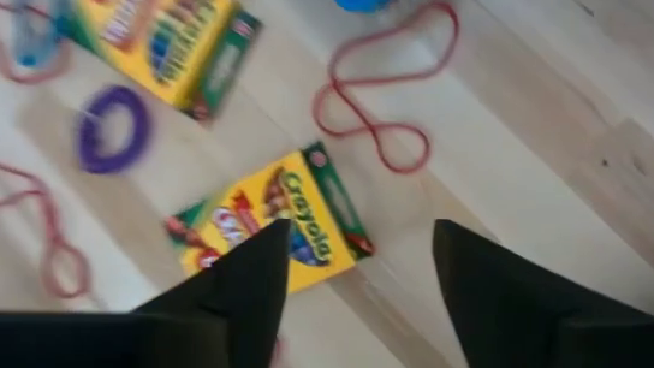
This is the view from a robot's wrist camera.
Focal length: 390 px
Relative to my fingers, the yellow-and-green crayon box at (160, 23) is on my left.
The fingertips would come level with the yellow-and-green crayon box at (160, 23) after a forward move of 148 millimetres.
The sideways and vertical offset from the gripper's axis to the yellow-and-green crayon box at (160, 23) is 107 millimetres left and 55 millimetres up.
